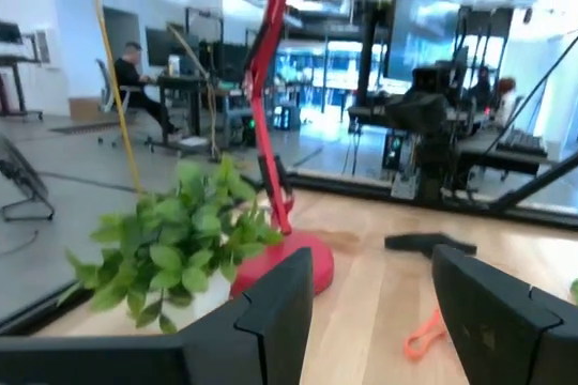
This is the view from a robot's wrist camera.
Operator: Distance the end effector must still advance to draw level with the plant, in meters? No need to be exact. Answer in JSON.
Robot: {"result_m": 0.15}
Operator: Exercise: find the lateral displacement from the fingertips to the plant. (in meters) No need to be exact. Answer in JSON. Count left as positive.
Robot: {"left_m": 0.14}
